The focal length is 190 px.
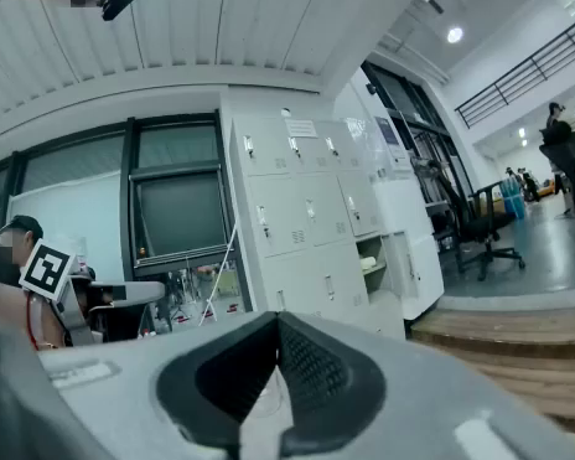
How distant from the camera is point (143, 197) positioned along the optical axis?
1476 mm

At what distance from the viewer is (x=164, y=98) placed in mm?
1368

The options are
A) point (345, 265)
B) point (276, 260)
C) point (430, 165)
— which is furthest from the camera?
point (430, 165)

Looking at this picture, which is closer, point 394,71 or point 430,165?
point 430,165

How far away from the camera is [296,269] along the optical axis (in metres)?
1.003

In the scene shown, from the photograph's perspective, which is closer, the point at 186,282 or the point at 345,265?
the point at 345,265

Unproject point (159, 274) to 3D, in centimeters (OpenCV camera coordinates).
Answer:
(-108.1, 39.4, 137.8)

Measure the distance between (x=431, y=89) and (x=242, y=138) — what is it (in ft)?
21.459

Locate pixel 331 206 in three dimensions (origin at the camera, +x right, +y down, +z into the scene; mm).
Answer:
(277, -146, 1156)

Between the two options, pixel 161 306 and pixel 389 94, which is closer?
pixel 161 306

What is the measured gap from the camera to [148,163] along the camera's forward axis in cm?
156.5

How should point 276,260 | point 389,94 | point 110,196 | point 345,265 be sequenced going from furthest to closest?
1. point 389,94
2. point 110,196
3. point 345,265
4. point 276,260

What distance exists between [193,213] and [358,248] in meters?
1.526

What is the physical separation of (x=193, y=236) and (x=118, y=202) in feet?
2.501

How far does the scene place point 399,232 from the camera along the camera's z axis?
1072 millimetres

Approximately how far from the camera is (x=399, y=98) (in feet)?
11.531

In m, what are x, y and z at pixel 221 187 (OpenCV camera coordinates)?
(-0.642, -0.405, 1.714)

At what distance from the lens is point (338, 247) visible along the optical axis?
1121mm

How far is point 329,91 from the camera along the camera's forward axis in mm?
1951

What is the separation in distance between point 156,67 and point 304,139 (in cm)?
173.6

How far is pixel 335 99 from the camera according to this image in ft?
6.879

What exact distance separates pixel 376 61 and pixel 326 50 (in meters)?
3.348

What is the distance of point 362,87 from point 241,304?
3464mm
